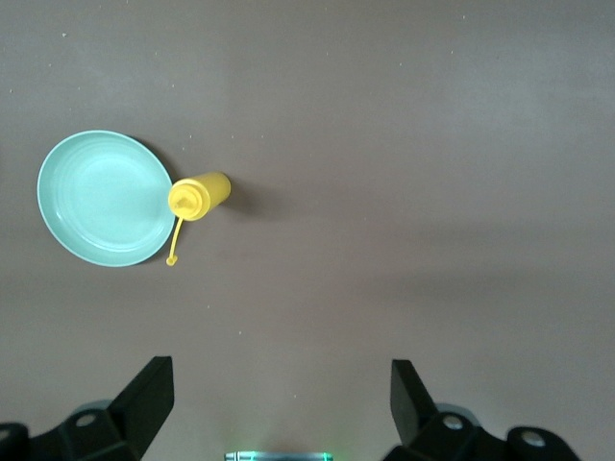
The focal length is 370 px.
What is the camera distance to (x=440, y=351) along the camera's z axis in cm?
62.3

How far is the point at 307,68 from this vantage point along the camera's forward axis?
1.690 feet

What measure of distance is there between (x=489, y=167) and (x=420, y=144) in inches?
4.37

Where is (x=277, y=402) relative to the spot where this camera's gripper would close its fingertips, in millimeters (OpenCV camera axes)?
(-47, 239, 483)

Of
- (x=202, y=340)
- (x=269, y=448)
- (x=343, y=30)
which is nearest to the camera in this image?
(x=343, y=30)

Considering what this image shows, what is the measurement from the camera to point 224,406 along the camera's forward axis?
64.9cm

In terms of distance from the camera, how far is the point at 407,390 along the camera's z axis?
122 millimetres

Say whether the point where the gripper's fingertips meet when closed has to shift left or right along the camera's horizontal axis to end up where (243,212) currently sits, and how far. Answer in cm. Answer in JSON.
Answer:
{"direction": "left", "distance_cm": 9.0}

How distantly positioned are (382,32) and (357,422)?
2.068ft

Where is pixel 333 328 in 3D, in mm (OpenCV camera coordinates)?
(39, 159, 612)

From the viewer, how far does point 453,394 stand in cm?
64.3

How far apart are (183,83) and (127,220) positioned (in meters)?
0.219

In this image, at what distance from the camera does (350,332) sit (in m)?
0.614

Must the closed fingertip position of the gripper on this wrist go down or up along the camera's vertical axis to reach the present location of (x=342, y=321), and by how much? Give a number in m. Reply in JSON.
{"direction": "down", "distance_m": 0.086}

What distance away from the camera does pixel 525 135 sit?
0.540 meters

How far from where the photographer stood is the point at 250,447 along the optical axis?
2.200ft

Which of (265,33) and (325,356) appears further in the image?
(325,356)

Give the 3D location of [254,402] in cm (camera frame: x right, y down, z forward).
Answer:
(-9.8, 29.9, 64.7)

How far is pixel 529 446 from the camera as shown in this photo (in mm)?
92

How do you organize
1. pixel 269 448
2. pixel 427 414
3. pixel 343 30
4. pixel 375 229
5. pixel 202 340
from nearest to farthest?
pixel 427 414 < pixel 343 30 < pixel 375 229 < pixel 202 340 < pixel 269 448

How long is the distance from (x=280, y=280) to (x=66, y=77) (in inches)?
16.65

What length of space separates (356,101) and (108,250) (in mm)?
433

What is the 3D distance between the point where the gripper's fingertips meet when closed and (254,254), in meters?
0.424

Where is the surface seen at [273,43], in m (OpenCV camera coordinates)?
(-0.050, -0.259, 0.507)

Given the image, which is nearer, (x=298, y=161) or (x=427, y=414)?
(x=427, y=414)

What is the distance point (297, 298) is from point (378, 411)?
0.846ft

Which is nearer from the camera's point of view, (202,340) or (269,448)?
(202,340)
